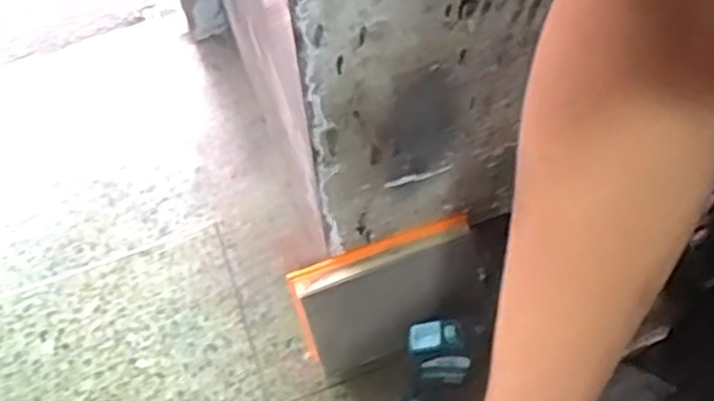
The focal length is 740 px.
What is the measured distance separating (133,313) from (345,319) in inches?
15.36

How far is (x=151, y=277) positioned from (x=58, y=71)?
1.650 feet

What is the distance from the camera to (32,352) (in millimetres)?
1245

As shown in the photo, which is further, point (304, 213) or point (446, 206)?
point (304, 213)

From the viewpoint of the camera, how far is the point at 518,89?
3.028ft

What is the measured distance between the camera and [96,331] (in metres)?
1.262

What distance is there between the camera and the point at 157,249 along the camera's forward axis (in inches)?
52.36

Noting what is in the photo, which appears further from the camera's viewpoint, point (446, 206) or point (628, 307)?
point (446, 206)

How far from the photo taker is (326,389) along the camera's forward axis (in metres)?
1.206

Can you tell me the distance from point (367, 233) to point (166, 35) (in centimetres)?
72.5

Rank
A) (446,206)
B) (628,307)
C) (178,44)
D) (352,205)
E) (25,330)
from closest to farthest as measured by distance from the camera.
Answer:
(628,307) < (352,205) < (446,206) < (25,330) < (178,44)

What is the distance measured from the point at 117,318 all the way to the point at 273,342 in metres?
0.276

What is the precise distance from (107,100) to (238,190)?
0.360 metres

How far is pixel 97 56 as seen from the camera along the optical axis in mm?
1528

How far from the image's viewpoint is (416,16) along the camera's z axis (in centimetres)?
75.1

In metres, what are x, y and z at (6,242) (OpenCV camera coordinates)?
(-0.632, 0.075, 1.339)

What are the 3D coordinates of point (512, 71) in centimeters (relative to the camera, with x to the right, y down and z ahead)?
(18.7, -15.5, 89.3)

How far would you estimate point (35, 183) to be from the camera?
1.392 metres

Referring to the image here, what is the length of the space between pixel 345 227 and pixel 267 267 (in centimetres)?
30.2

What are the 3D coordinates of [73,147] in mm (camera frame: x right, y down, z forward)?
(-546, -103, 1432)

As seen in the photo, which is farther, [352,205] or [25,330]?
[25,330]

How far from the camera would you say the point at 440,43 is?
80.0 centimetres

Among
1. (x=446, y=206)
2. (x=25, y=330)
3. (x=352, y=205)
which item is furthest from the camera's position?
(x=25, y=330)
